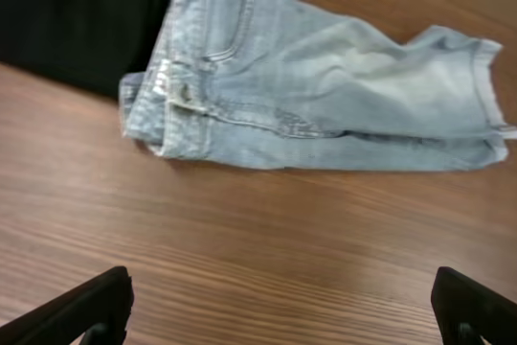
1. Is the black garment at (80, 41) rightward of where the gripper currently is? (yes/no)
No.
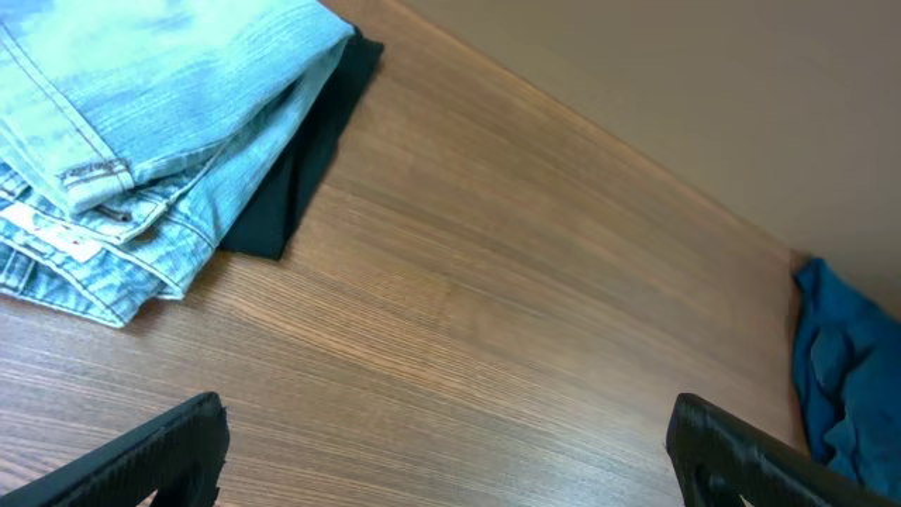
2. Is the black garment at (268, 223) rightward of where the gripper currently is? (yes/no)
No.
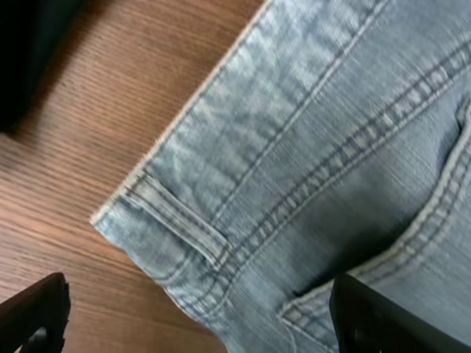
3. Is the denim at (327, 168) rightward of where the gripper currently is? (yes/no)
Yes.
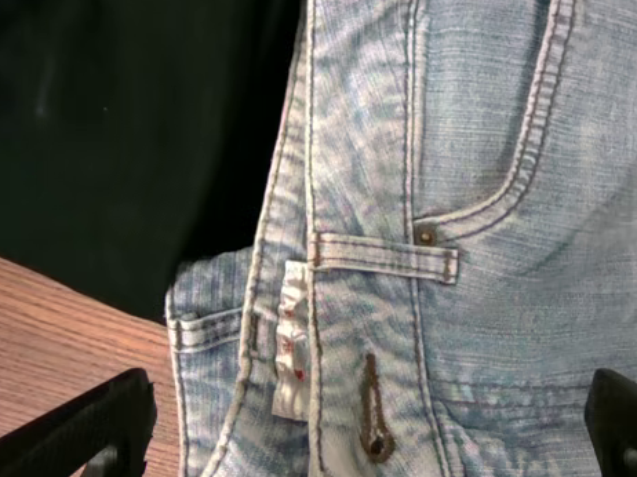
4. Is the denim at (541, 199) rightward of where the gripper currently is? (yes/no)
Yes.
